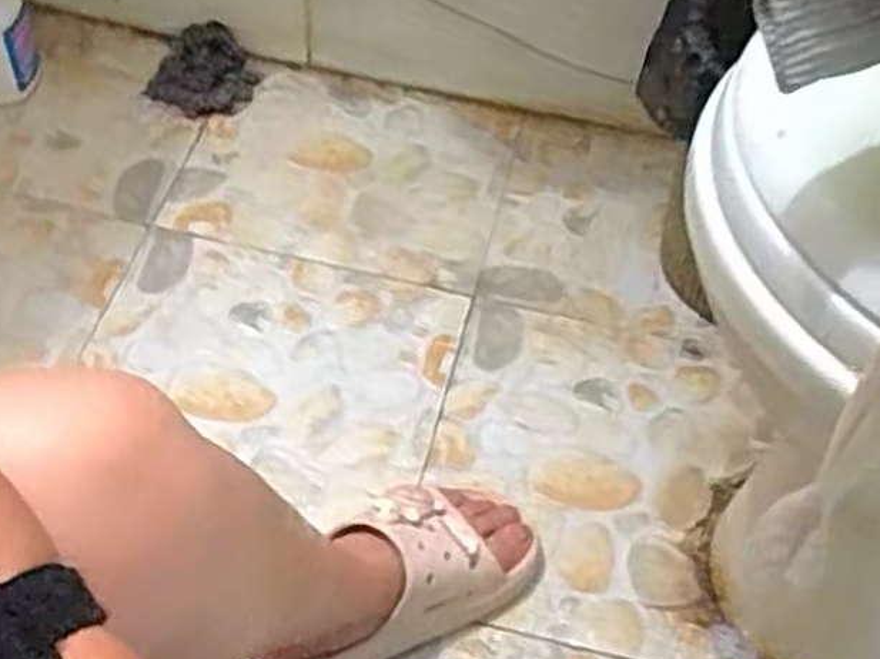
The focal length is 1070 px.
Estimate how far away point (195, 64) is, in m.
1.08
